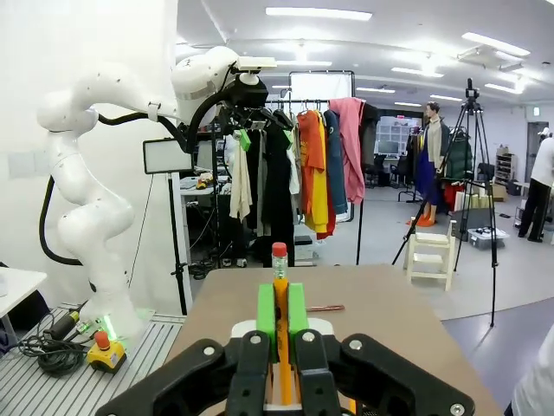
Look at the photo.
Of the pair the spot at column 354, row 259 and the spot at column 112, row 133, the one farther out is the spot at column 354, row 259.
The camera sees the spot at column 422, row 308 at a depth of 71 cm.
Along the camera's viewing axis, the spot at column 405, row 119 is 527 cm out.
